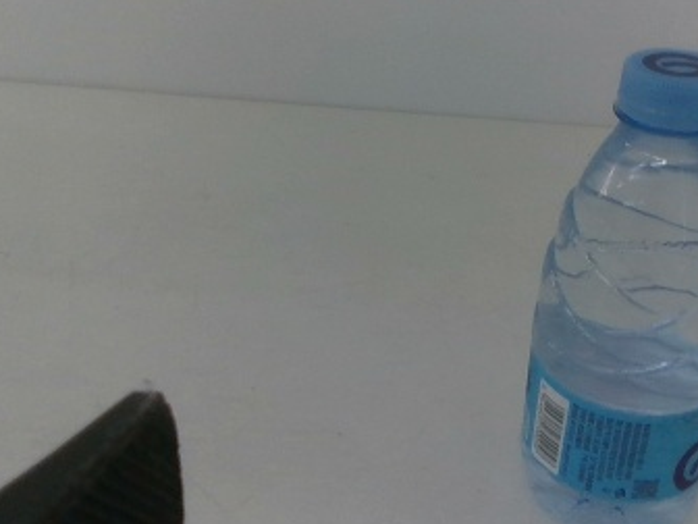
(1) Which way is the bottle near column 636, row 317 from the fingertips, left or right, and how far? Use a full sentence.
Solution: The sideways correction needed to align the end effector with the bottle near column 636, row 317 is 0.06 m right.
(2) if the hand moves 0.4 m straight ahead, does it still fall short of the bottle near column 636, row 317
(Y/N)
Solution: N
